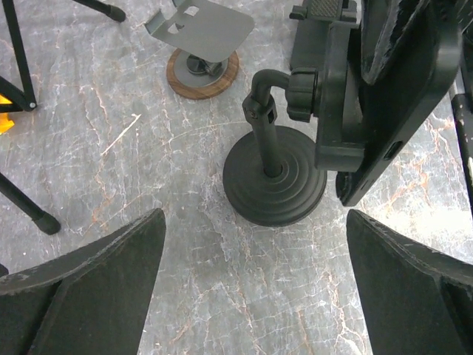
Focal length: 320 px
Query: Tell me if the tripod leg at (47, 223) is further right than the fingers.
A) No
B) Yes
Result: A
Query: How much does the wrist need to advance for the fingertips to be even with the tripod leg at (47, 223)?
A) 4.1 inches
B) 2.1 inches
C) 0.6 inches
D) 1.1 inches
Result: A
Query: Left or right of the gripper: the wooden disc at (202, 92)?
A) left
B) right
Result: A
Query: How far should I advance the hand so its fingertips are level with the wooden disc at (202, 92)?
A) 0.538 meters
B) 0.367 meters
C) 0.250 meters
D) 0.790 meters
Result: C
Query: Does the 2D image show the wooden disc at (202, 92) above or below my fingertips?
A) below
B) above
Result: B
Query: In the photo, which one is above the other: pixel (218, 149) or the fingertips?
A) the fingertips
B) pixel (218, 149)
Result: B
